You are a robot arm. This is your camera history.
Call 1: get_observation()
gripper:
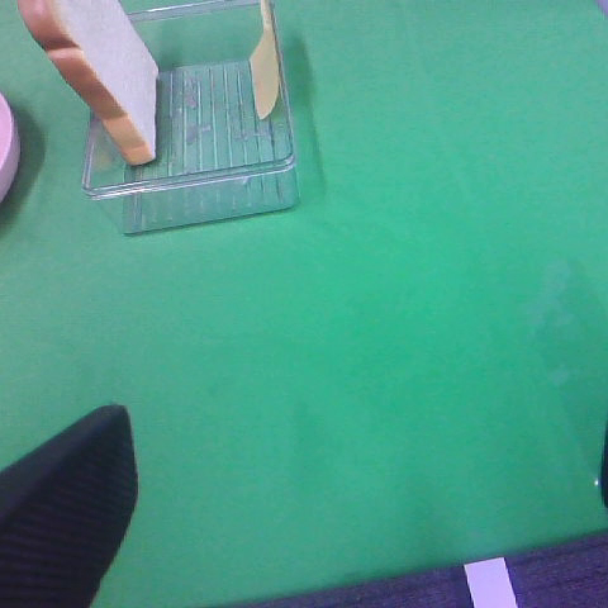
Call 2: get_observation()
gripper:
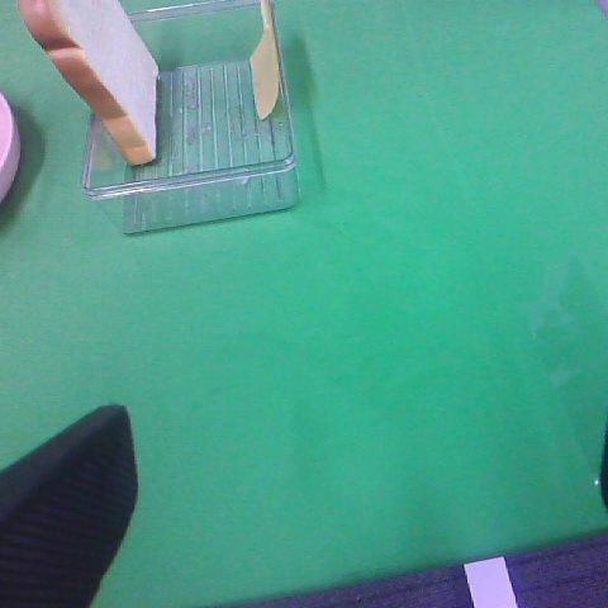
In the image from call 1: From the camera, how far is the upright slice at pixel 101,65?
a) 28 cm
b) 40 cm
b)
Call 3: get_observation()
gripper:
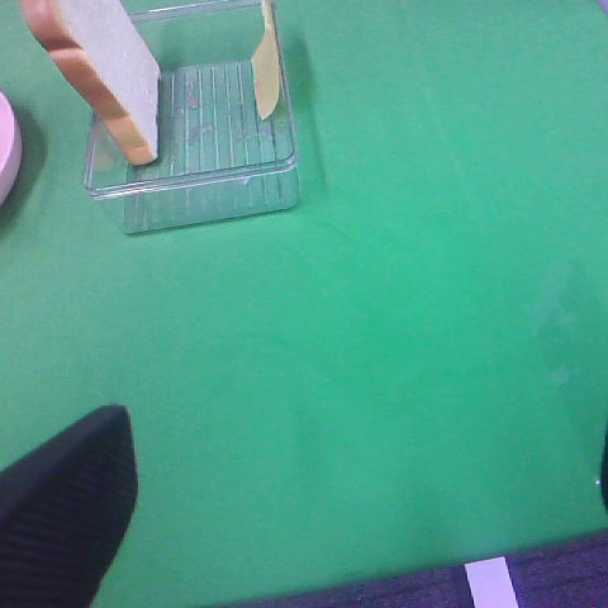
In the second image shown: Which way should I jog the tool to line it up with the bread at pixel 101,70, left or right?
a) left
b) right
a)
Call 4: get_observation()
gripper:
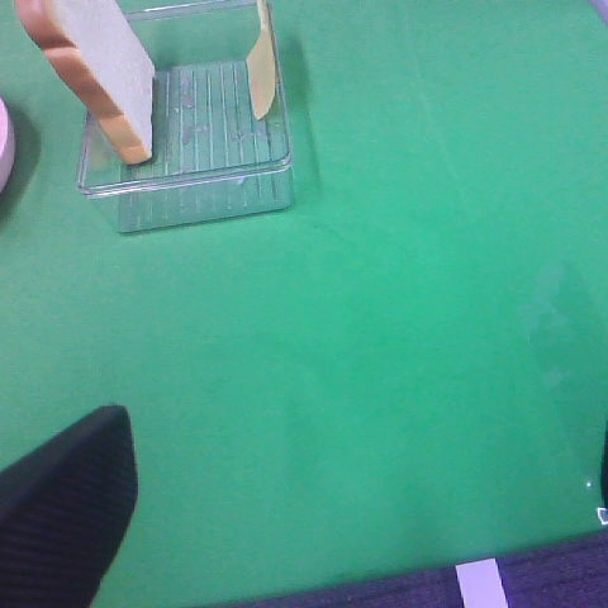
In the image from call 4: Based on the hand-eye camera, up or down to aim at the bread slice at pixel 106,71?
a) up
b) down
a)
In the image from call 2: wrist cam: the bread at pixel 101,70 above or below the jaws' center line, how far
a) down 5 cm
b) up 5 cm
b)
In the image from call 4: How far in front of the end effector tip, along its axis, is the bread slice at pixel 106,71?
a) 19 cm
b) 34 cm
b)
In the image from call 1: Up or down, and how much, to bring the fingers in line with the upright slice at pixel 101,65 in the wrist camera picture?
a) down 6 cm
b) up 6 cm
b)
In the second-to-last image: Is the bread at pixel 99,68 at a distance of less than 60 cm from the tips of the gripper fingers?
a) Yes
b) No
a)
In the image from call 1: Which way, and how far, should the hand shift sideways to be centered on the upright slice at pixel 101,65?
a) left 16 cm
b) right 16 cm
a)
